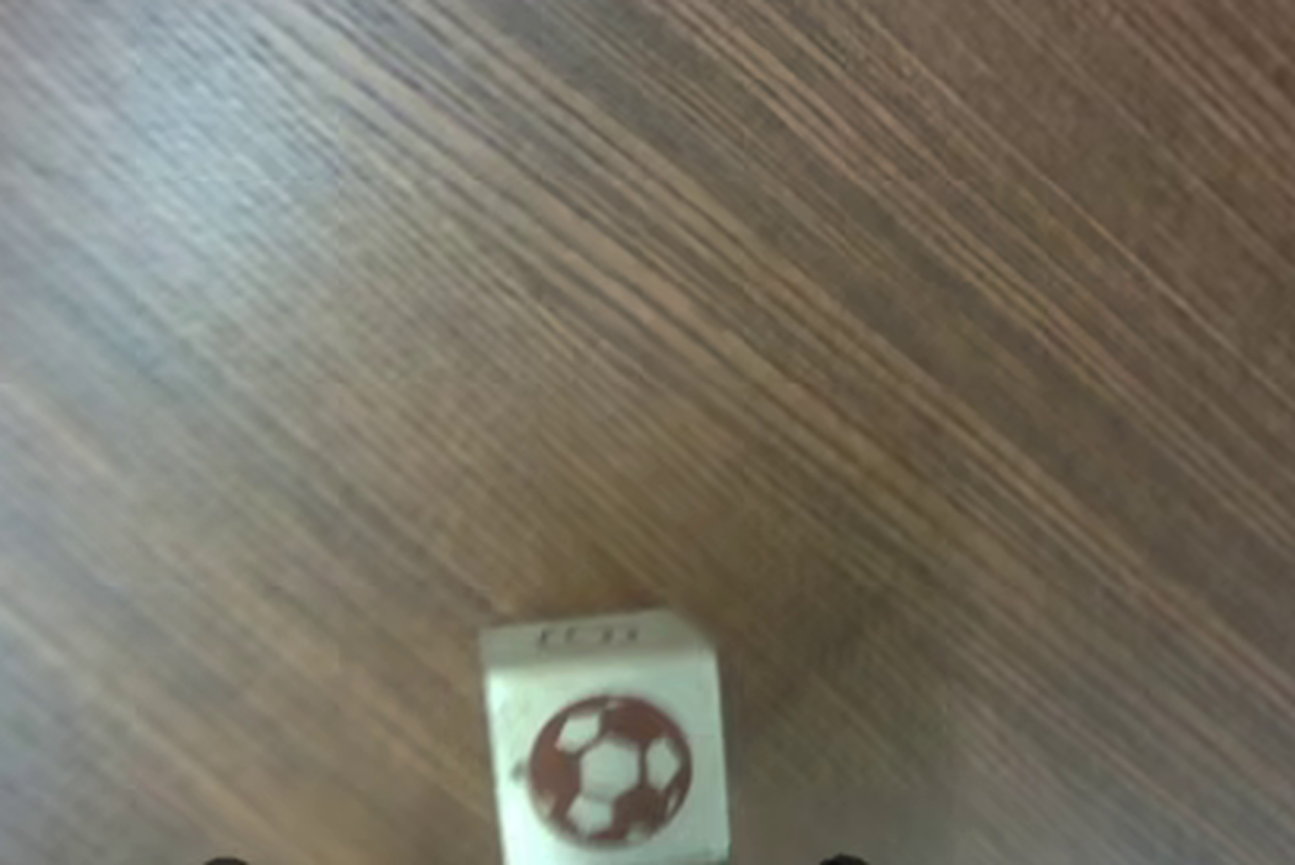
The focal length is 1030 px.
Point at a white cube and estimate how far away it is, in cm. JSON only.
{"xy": [600, 685], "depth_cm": 12.9}
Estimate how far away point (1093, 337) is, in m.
0.165
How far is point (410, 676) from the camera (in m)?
0.162
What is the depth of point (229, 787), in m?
0.163
